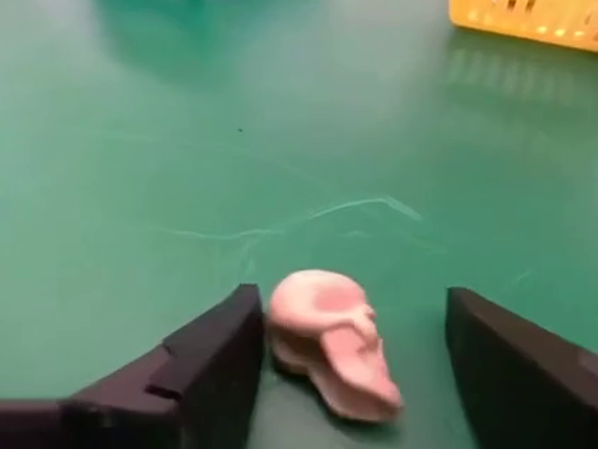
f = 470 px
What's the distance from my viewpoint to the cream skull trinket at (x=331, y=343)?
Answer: Close to 8.9 centimeters.
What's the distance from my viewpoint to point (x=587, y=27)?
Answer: Close to 16.4 centimeters.
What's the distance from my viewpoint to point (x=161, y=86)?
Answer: Close to 16.1 centimeters.
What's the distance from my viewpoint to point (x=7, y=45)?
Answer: Close to 17.8 centimeters.
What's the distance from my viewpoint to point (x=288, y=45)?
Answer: Close to 17.7 centimeters.
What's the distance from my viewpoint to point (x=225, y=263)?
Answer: Close to 11.5 centimeters.
